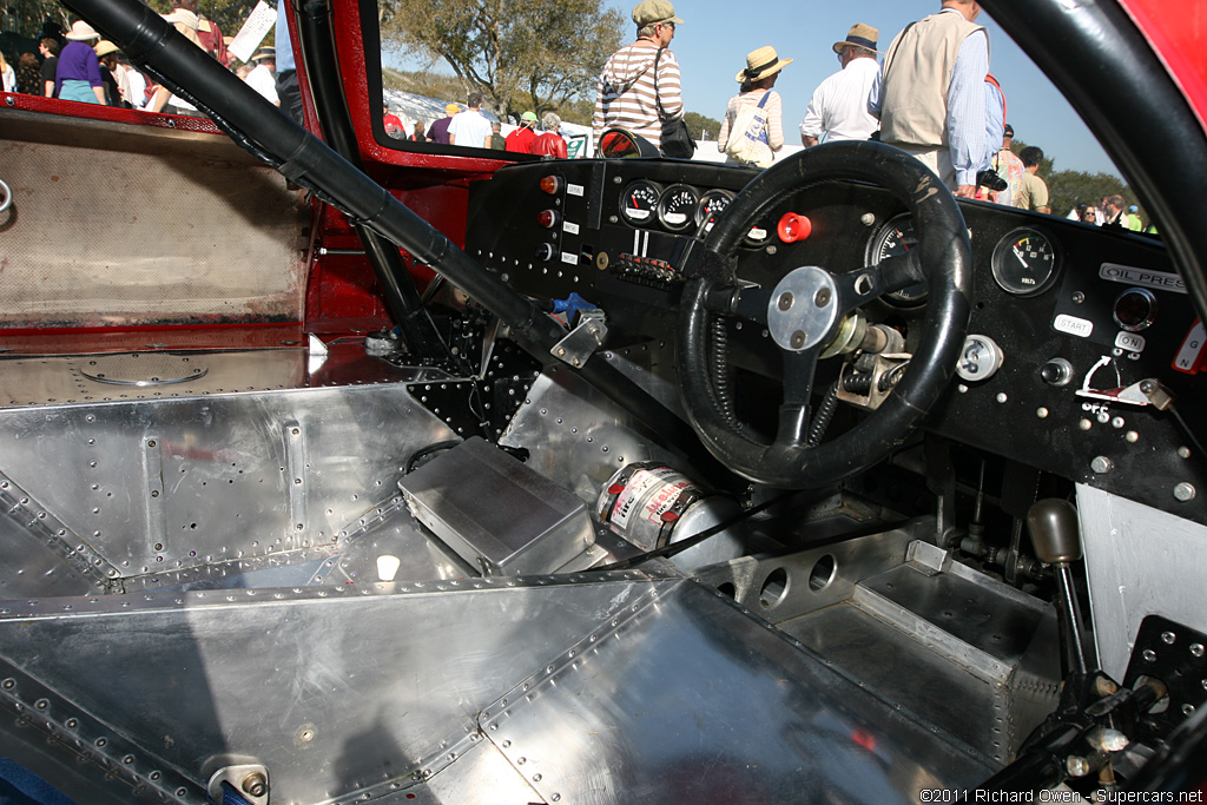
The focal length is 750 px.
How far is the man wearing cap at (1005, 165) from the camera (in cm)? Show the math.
Endpoints: (1011, 126), (997, 203)
Physical span ≈ 30.5 cm
Span in the image = √((1011 − 997)² + (203 − 126)²) = 78 px
Depth = focal length × physical span ÷ span in the image = 750 × 30.5 ÷ 78 = 293.3 cm
